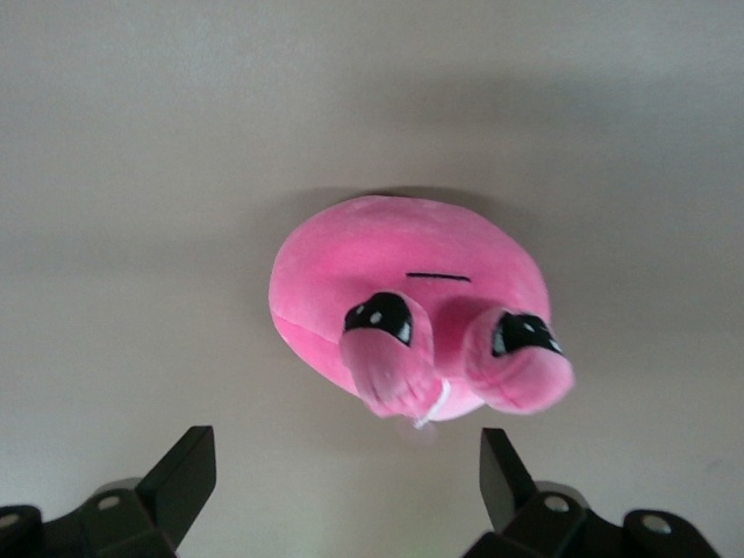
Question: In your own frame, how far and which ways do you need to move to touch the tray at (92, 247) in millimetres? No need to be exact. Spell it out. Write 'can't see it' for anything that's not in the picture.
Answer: can't see it

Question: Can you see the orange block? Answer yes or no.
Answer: no

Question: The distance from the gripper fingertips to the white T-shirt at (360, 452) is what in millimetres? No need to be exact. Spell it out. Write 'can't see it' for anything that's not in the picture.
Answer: can't see it

